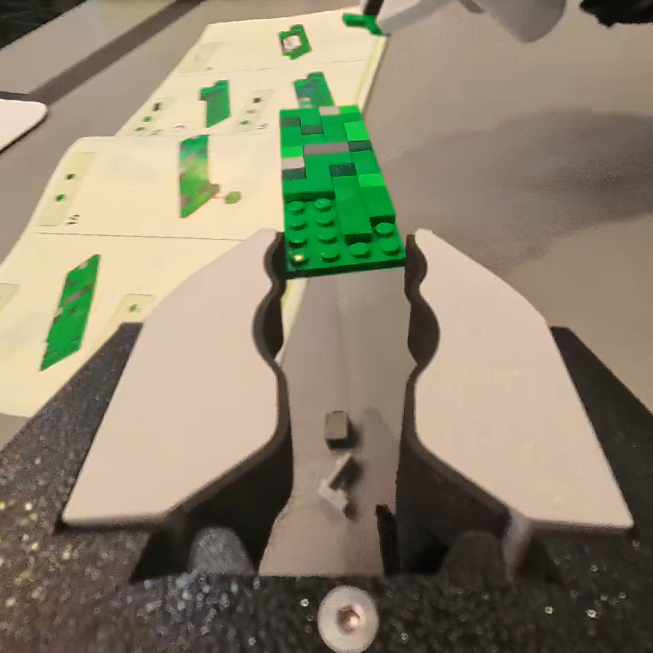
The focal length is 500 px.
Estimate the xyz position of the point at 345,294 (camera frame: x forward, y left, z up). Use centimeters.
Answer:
(22.2, -0.9, 1.6)

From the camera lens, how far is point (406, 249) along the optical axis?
125 millimetres

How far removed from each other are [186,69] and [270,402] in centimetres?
40.7

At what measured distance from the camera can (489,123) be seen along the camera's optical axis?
277 mm

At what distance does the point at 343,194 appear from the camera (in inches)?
5.74

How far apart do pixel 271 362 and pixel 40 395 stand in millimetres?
175

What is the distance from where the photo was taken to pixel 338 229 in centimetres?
13.8

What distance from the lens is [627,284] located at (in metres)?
0.196

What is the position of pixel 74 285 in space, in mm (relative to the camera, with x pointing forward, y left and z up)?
(260, 128, 23)

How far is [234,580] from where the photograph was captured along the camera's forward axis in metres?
0.056

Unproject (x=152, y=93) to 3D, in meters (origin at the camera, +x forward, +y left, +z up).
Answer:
(0.388, 0.139, 0.190)

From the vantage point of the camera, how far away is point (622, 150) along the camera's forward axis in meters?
0.241

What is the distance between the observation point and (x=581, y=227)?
0.712ft

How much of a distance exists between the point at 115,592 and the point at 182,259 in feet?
0.687

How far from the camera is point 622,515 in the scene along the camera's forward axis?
0.214ft
